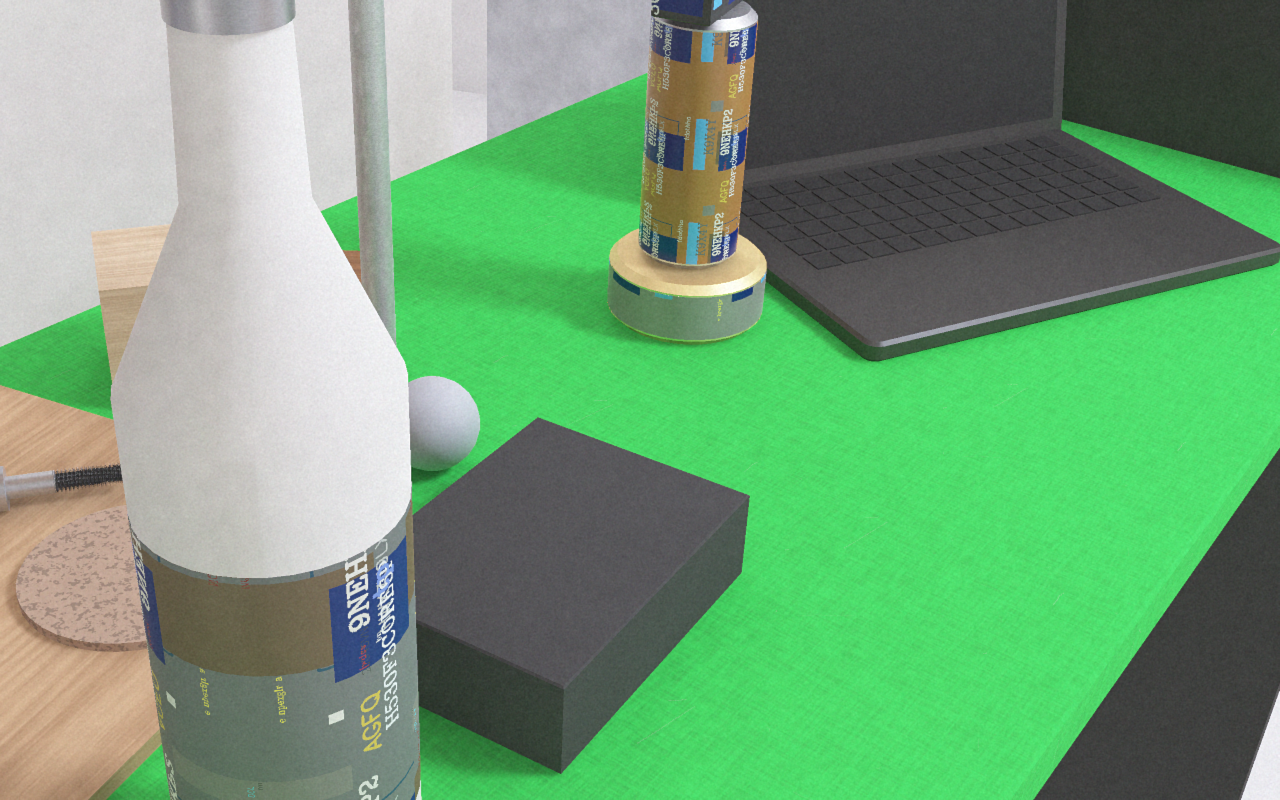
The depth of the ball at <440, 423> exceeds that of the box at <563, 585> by 10.5 centimeters.
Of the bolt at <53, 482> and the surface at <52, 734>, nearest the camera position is the surface at <52, 734>.
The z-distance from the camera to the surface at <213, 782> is 43.3 centimeters.
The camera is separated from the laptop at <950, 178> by 99.2 centimeters.
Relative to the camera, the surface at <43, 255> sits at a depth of 118.6 centimeters.
